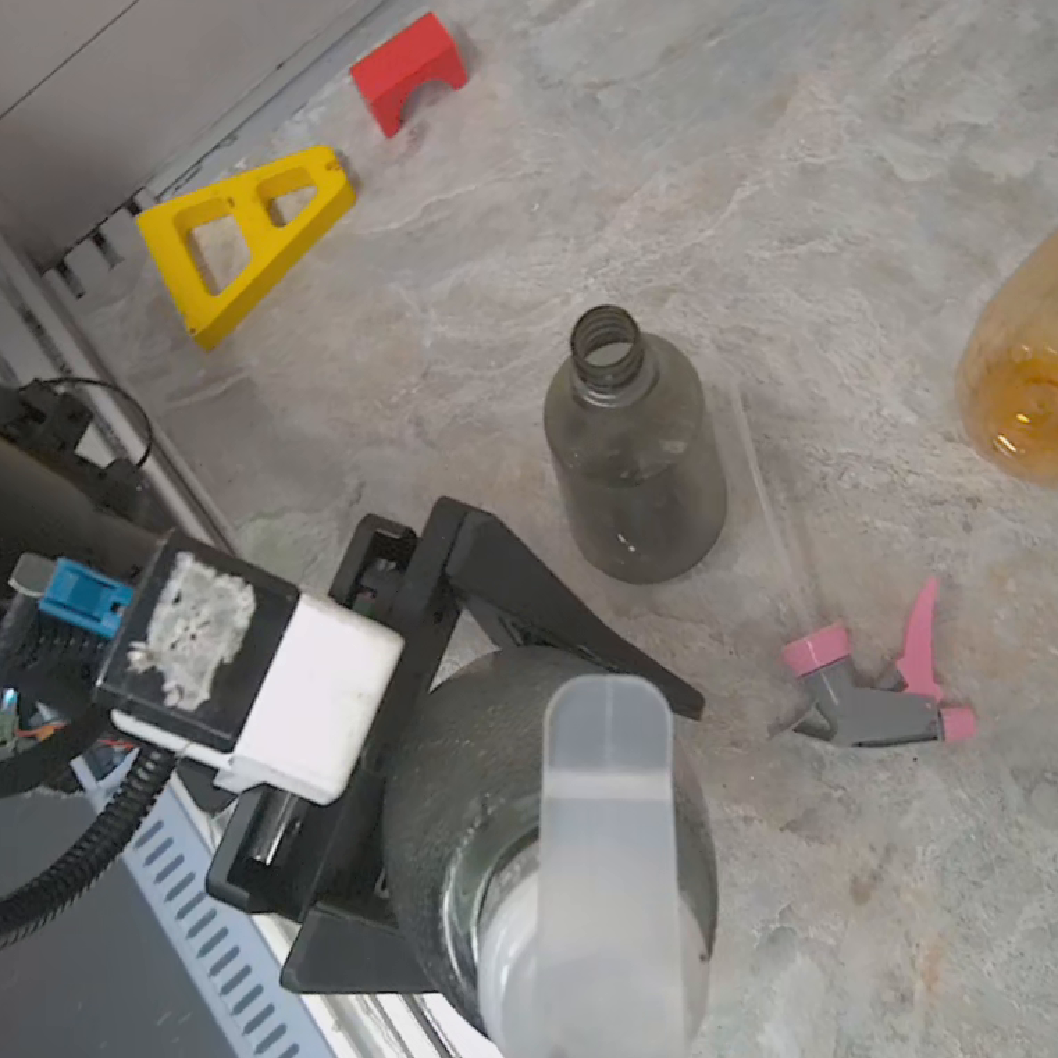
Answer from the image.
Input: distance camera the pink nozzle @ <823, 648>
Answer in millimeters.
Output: That's 436 mm.
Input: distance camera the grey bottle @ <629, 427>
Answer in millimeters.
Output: That's 377 mm.
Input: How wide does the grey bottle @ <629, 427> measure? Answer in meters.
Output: Looks like 0.07 m.
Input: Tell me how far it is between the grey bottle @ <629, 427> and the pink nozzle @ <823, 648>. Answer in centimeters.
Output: Close to 14 cm.
